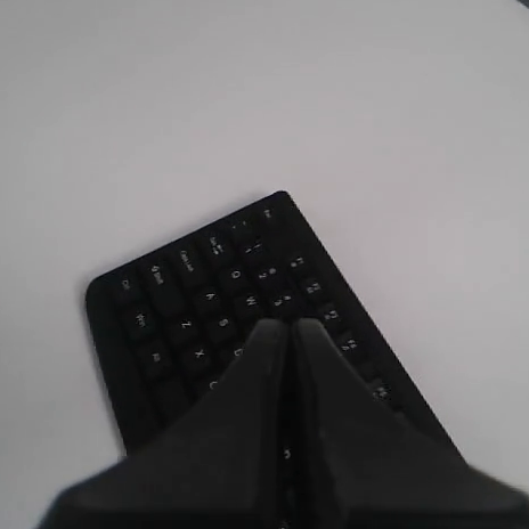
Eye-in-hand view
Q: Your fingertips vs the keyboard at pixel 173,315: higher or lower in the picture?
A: The fingertips are lower in the picture.
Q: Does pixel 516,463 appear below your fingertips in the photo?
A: Yes.
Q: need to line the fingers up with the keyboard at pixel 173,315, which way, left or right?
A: Easy: left.
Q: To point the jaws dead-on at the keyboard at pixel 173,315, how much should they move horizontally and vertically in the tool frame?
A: Move 2.4 inches to the left and 3.2 inches down.
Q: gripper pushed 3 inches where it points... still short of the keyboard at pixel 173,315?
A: Yes.
